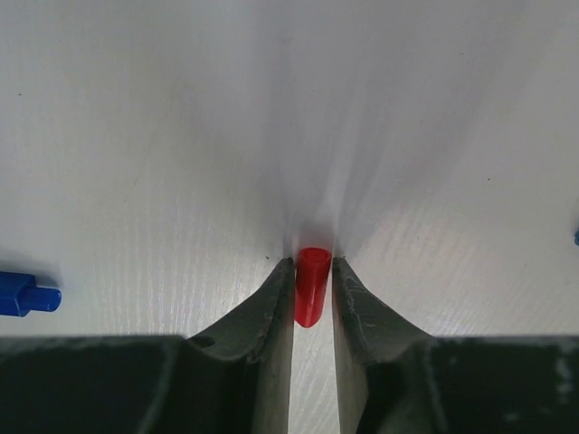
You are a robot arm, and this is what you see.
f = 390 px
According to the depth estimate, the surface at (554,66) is 0.11 m from the camera.
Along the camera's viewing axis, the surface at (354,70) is 0.12 m out.
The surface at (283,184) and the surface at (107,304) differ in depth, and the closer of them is the surface at (283,184).
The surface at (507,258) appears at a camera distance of 0.14 m.
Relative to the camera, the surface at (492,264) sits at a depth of 0.15 m.
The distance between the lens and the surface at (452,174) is 0.13 m.
